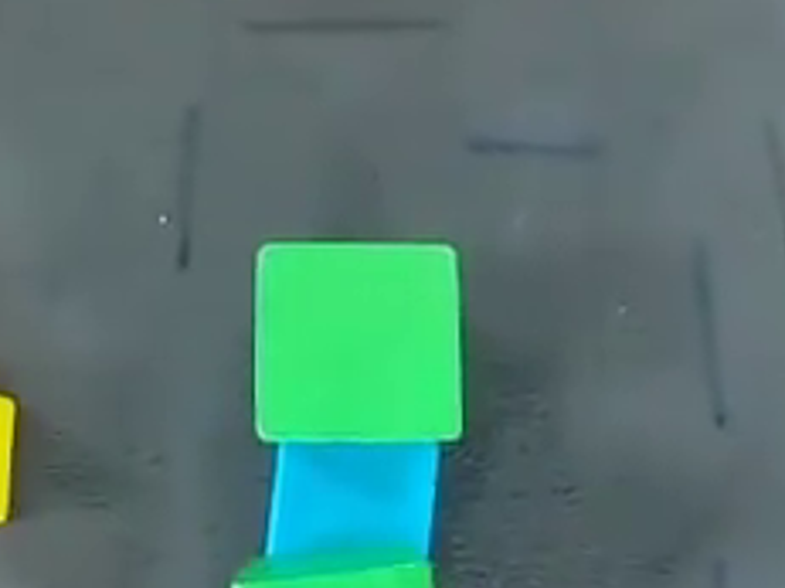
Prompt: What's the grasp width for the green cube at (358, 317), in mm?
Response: about 30 mm

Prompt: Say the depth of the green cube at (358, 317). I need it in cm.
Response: about 10.5 cm

